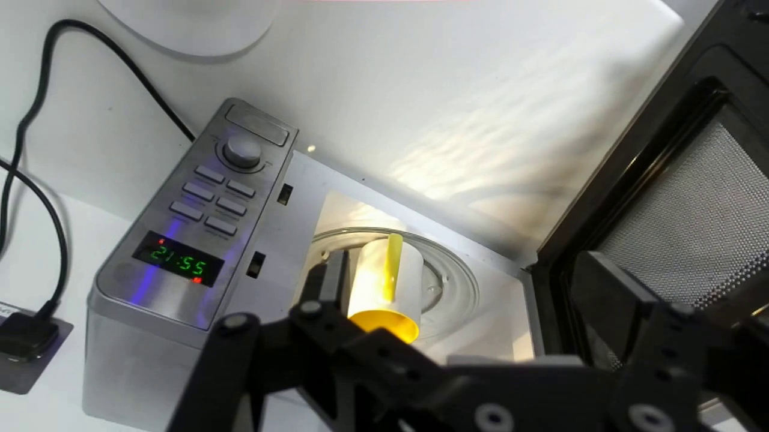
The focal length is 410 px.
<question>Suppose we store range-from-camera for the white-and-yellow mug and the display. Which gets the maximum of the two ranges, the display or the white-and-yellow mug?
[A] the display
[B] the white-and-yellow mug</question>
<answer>[B]</answer>
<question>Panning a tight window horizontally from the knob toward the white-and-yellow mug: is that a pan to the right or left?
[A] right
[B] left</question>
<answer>[A]</answer>
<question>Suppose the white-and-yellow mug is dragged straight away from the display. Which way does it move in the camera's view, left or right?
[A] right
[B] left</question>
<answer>[A]</answer>
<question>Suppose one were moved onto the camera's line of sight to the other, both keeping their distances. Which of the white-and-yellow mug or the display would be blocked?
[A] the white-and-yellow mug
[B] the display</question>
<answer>[A]</answer>
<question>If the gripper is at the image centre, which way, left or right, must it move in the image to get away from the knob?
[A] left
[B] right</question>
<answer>[B]</answer>
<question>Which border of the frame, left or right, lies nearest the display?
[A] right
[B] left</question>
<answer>[B]</answer>
